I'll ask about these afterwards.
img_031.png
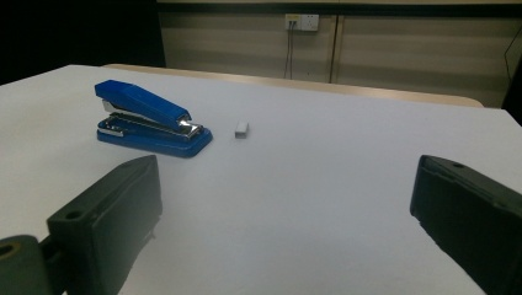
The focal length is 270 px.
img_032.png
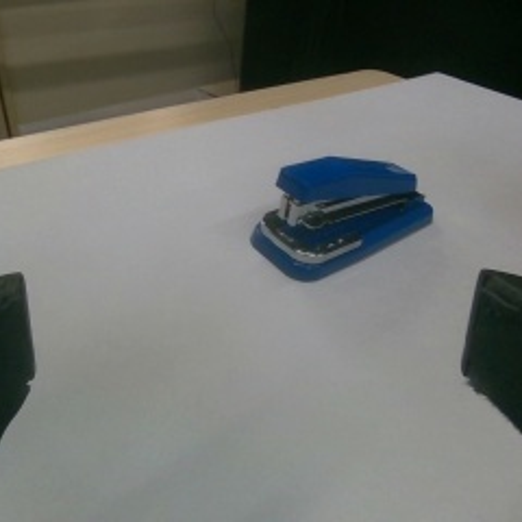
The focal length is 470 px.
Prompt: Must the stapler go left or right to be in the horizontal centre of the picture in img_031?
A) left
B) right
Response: B

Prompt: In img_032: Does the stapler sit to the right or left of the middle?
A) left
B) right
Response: B

